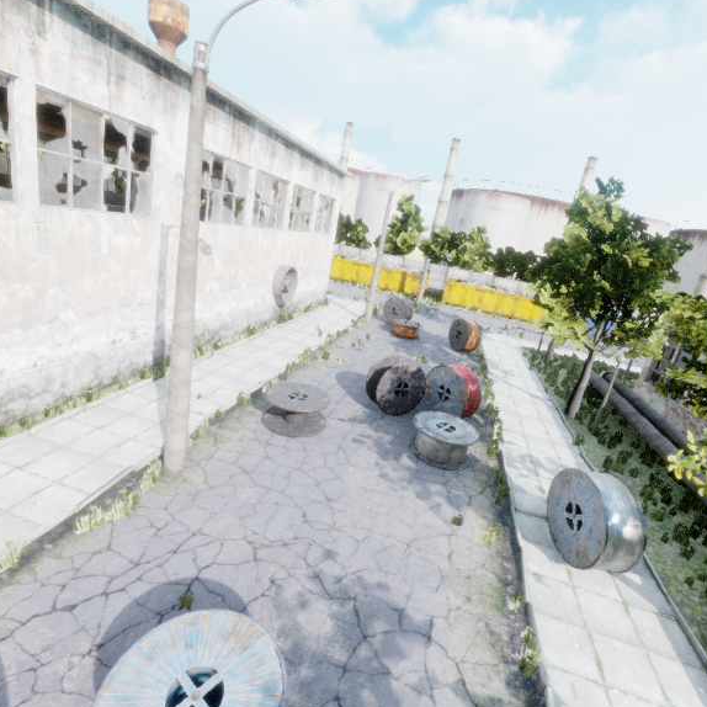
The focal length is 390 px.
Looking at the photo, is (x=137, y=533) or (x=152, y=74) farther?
(x=152, y=74)

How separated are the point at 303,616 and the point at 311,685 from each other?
1.04m

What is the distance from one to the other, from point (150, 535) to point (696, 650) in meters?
10.5

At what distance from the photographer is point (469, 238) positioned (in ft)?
162

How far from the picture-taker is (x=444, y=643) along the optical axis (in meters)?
6.74

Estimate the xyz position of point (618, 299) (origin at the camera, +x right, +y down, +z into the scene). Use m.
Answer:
(10.01, -2.04, 14.41)

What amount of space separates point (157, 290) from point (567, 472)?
1371 centimetres

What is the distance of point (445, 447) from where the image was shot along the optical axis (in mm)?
11769

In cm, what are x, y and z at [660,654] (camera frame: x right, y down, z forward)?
(559, 545, 718)

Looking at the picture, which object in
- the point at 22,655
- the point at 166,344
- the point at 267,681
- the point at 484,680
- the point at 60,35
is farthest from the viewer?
the point at 166,344

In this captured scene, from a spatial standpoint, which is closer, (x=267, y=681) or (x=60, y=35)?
(x=267, y=681)

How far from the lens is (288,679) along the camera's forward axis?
19.3 feet

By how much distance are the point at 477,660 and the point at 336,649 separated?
2.31 meters

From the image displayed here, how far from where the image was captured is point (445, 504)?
1022 centimetres

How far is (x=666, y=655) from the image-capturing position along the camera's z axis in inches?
282

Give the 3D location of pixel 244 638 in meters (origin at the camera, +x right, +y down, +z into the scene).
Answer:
(-1.43, 3.77, 5.44)

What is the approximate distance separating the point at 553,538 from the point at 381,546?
4.34m

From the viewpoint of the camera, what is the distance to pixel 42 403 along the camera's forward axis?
11.0 metres

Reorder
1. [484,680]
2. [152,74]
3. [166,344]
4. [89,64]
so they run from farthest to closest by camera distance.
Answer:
[166,344], [152,74], [89,64], [484,680]

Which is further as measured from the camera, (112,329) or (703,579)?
(112,329)

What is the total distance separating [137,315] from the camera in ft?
43.8

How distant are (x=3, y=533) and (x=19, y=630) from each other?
2.17 m

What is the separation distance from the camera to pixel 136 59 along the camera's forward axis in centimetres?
1077
